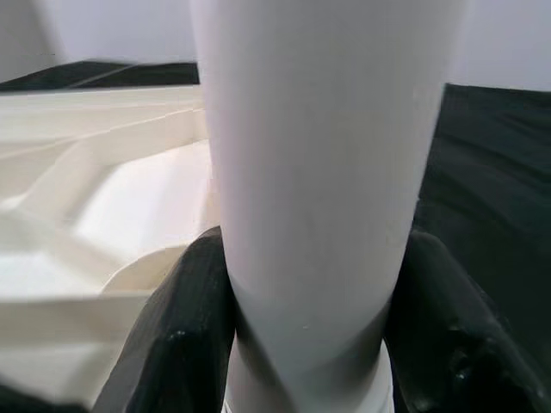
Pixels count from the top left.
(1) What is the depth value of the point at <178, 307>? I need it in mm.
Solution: 60 millimeters.
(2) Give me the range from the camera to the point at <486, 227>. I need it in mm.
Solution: 243 millimeters.
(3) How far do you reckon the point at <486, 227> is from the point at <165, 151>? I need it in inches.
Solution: 11.2 inches.
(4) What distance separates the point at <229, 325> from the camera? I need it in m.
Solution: 0.069 meters.
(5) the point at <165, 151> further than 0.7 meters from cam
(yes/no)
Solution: No.
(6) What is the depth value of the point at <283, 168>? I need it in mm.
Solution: 50 millimeters.
